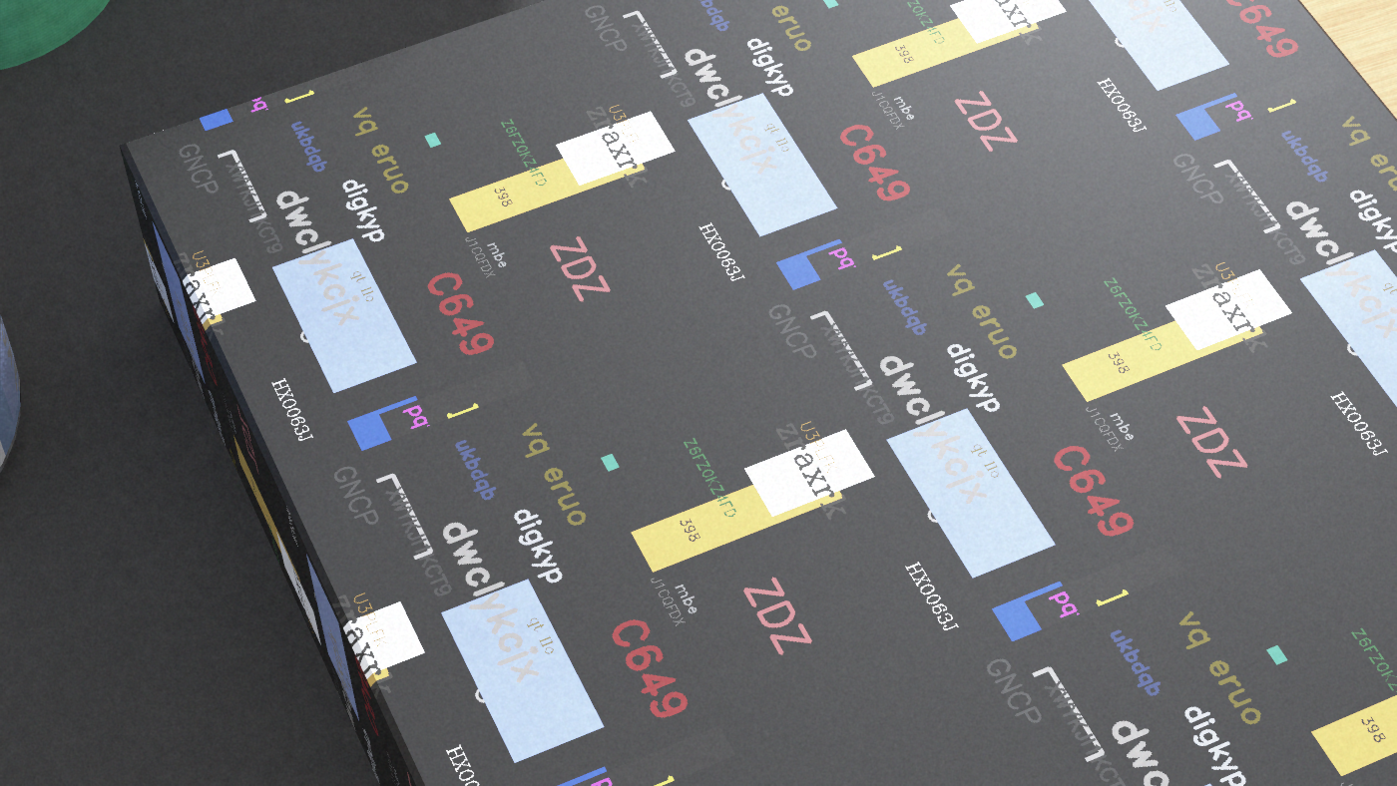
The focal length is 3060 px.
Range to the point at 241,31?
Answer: Approximately 45.2 cm
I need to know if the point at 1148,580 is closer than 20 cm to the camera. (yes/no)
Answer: No
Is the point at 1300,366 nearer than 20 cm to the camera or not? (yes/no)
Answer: No
